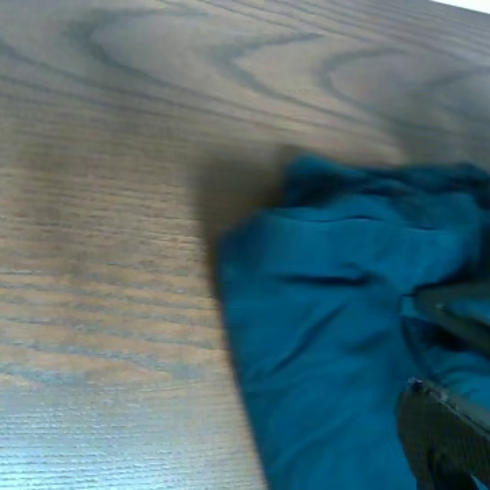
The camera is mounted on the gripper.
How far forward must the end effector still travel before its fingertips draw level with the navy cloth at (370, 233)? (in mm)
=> 182
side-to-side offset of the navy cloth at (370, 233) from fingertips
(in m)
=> 0.113 right
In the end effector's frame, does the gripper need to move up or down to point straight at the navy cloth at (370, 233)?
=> down
